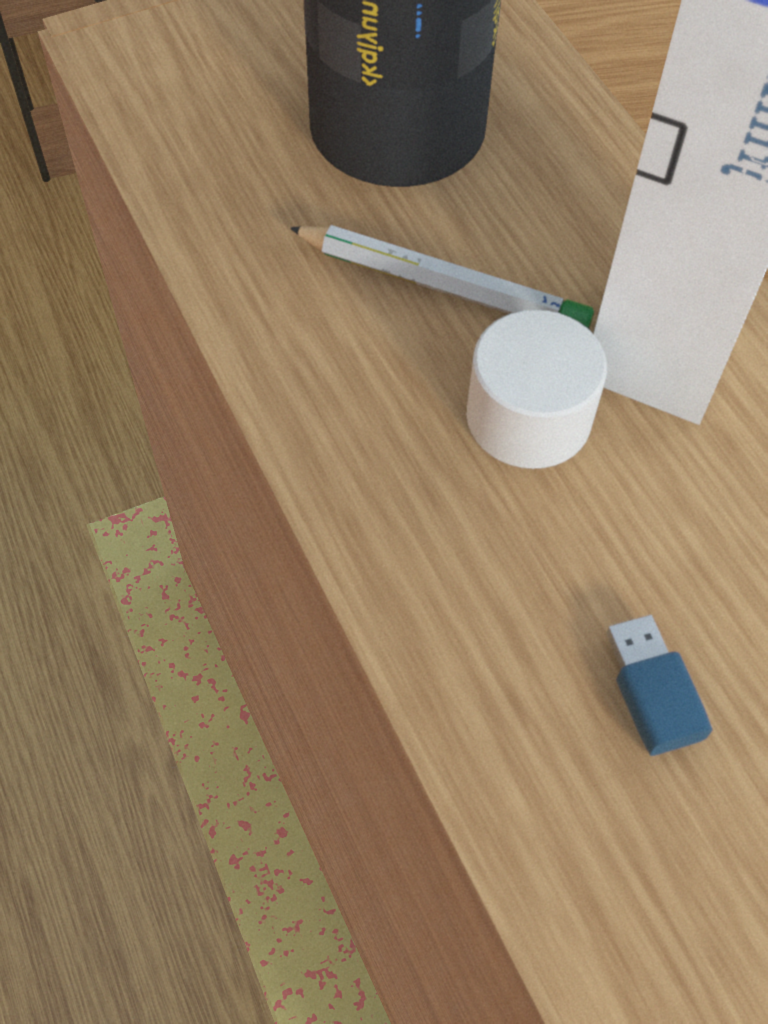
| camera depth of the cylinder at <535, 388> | 12.8 inches |
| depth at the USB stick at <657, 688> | 11.9 inches |
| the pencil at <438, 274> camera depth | 14.6 inches |
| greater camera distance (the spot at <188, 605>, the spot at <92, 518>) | The spot at <92, 518> |
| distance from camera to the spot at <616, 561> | 13.1 inches |
